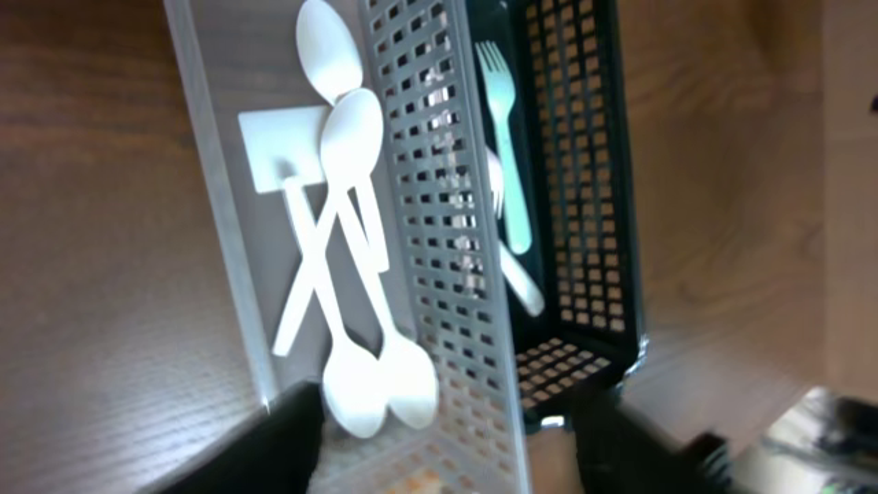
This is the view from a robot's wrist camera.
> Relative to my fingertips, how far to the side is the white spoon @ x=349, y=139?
I'd say 5.7 centimetres to the left.
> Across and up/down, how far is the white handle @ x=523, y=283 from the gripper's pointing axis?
The gripper should go 6.4 centimetres to the right and 10.7 centimetres down.
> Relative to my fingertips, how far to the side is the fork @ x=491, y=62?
I'd say 3.6 centimetres to the right.
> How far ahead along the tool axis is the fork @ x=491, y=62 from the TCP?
Approx. 27.9 centimetres.
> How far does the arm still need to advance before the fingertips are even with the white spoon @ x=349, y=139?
Roughly 20.3 centimetres.
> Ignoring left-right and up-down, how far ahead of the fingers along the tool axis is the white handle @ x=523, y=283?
Roughly 23.1 centimetres ahead of the tips.
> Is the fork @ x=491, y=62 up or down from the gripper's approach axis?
To aim directly at the fork @ x=491, y=62, the end effector must shift, in its own frame, up.
